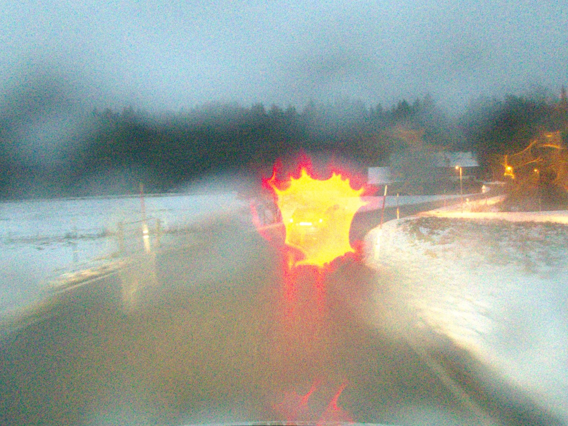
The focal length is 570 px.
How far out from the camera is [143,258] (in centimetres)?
1717

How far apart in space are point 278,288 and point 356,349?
498 centimetres

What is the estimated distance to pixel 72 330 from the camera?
7.07 meters

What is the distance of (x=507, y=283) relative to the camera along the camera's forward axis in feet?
38.8

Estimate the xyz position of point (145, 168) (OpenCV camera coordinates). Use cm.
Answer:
(-449, -138, 1845)

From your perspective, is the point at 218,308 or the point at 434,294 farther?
the point at 434,294

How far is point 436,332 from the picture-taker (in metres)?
7.76

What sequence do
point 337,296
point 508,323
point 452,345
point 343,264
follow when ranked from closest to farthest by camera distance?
point 452,345
point 508,323
point 337,296
point 343,264

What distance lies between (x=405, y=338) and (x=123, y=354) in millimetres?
3421

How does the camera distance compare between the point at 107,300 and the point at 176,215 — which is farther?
the point at 176,215

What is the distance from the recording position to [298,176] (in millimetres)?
67507

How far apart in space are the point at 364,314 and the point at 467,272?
6.21m

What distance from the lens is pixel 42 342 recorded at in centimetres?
645

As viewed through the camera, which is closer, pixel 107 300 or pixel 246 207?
pixel 107 300

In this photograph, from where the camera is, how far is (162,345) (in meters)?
6.63

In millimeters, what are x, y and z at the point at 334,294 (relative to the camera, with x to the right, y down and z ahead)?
(929, 1424, 10563)

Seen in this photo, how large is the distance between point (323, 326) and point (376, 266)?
8.73m

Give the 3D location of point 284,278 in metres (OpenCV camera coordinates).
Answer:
(0.01, 1.43, 13.04)

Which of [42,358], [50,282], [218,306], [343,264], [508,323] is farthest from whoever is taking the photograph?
[343,264]

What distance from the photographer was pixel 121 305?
896 cm

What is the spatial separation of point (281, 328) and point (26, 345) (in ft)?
10.1

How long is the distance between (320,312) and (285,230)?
15.4 m

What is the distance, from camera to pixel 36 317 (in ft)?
26.0
